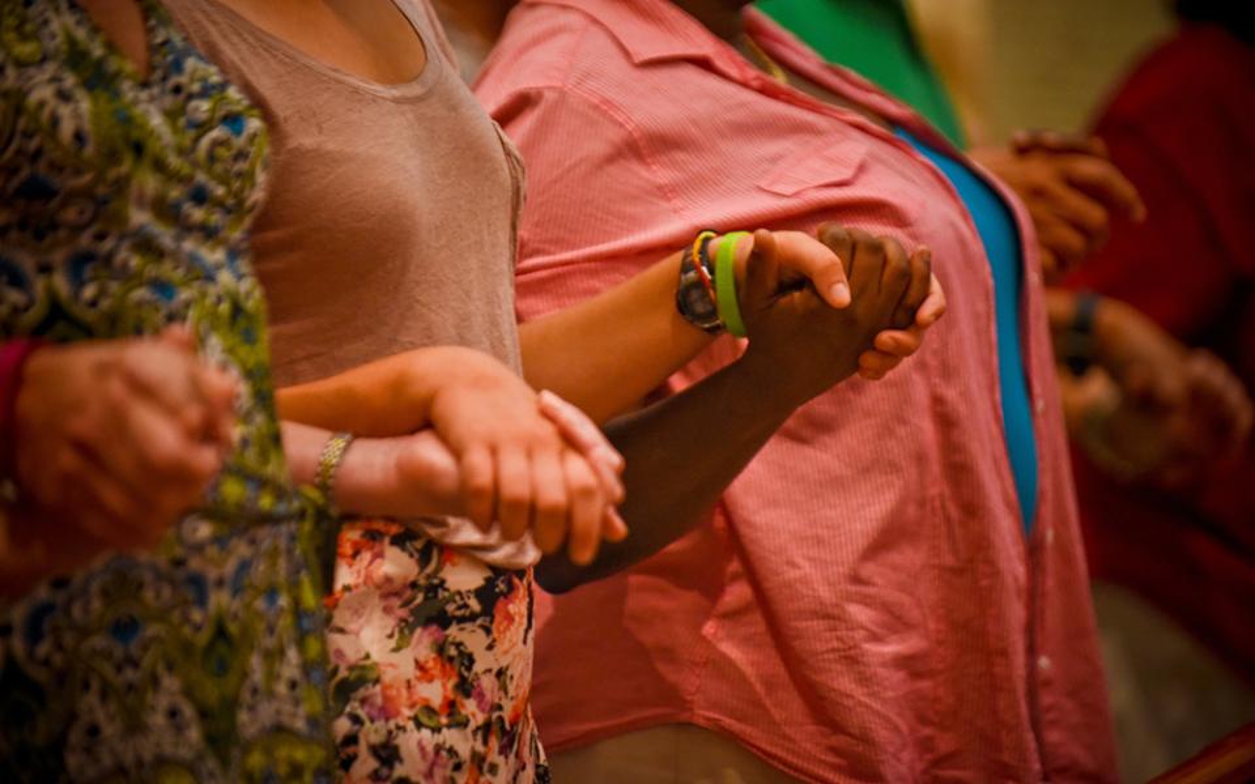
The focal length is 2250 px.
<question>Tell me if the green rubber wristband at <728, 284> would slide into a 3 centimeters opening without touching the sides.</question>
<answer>Yes.</answer>
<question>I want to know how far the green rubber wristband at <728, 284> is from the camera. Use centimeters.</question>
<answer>146.7</answer>
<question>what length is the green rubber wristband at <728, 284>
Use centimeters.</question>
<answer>6.5</answer>
